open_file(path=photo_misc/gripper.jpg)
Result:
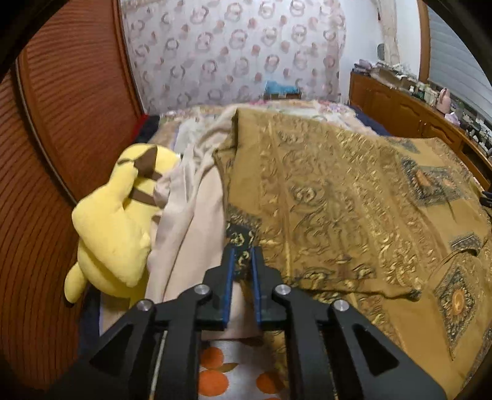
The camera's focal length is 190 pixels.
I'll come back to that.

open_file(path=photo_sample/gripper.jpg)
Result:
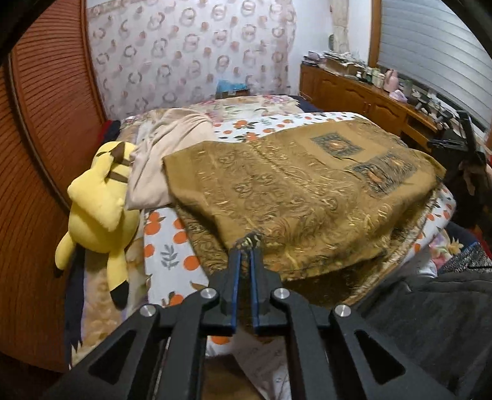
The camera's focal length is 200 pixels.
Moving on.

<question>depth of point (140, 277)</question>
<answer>17 inches</answer>
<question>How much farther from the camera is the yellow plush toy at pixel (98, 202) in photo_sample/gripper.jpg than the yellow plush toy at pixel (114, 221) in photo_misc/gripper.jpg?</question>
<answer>4 inches</answer>
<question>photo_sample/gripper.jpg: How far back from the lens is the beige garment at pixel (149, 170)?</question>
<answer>12 inches</answer>
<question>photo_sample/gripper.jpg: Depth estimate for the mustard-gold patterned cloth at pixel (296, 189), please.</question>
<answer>11 inches</answer>
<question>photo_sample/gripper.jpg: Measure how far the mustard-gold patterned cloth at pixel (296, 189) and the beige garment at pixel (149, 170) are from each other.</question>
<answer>10 inches</answer>
